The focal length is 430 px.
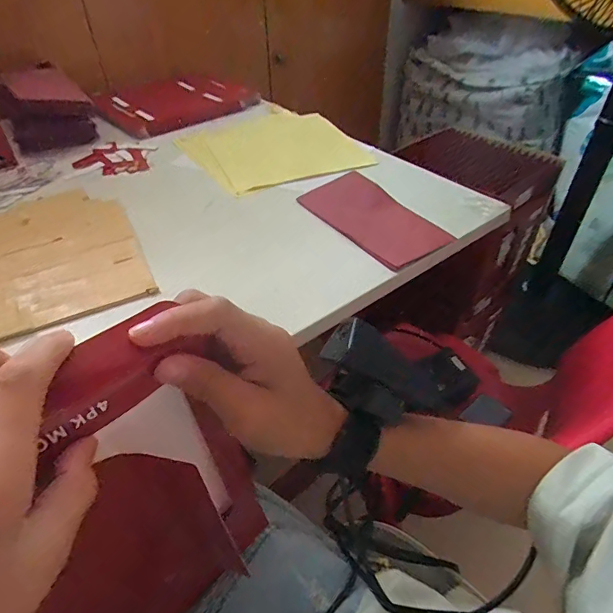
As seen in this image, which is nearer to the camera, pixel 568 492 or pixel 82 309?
pixel 568 492

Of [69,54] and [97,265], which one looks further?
[69,54]

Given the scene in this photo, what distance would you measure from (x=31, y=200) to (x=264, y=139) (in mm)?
433

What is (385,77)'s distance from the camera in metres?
1.421

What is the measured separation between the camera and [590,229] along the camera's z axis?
3.647 ft

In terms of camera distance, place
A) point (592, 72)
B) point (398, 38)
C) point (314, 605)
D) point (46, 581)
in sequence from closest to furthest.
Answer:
point (46, 581)
point (314, 605)
point (592, 72)
point (398, 38)

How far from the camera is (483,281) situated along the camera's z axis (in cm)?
90.0

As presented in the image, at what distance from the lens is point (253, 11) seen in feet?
3.241

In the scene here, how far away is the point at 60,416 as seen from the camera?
181 millimetres

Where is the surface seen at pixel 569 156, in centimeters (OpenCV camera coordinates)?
(77.5, -44.4, 127.9)

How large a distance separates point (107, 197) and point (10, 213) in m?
0.109

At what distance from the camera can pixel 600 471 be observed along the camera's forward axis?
0.268 m

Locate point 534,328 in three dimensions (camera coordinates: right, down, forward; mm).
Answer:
(629, 61, 1197)

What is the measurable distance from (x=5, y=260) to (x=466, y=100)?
125.6 centimetres

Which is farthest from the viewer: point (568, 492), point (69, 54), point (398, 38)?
point (398, 38)

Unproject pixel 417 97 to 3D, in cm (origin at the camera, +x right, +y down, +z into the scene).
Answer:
(35.6, -67.3, 139.5)

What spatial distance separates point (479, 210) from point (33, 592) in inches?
21.58

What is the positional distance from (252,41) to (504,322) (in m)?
0.985

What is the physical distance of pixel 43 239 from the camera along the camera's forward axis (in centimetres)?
48.0

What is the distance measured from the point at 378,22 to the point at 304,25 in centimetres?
24.5

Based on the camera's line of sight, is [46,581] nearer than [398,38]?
Yes

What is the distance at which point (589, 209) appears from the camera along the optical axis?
1081 millimetres

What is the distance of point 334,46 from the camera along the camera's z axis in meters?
1.420
